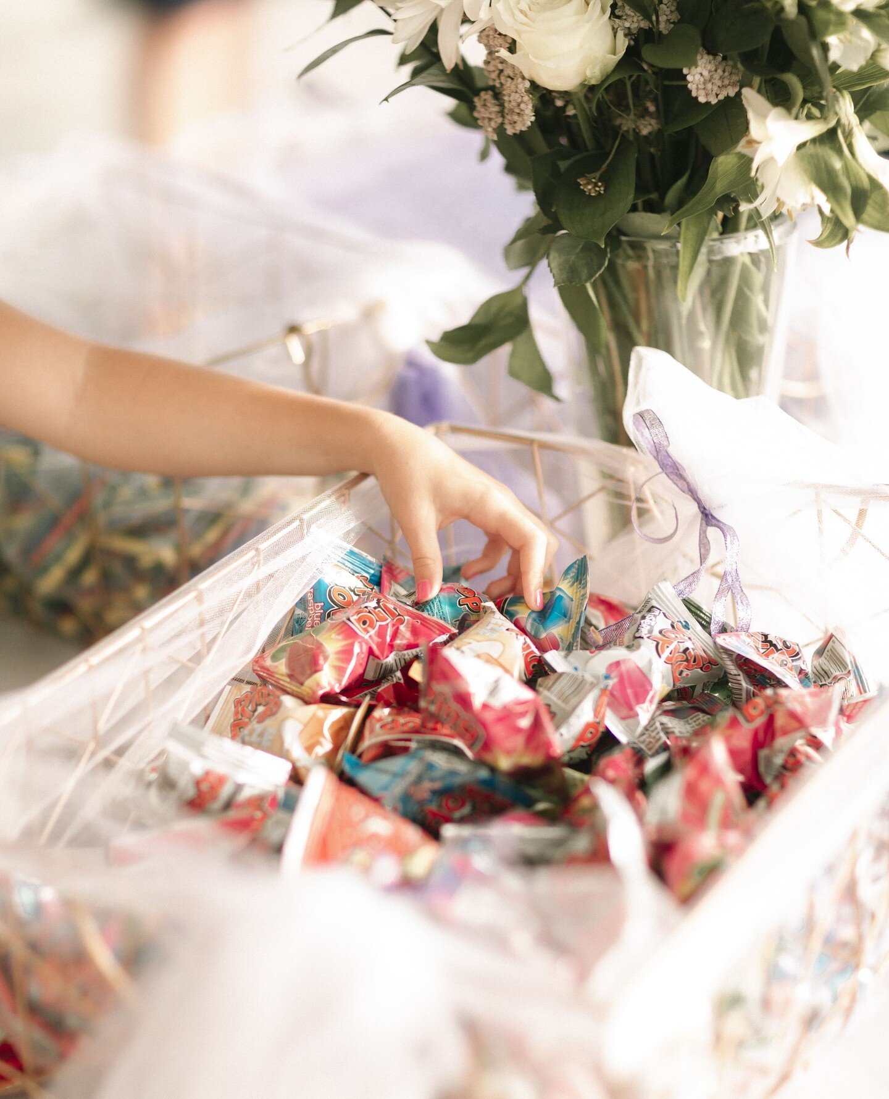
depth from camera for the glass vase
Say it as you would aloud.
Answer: ninety-six centimetres
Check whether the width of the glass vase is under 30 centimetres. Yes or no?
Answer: yes
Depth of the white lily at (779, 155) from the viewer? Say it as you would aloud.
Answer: seventy-eight centimetres
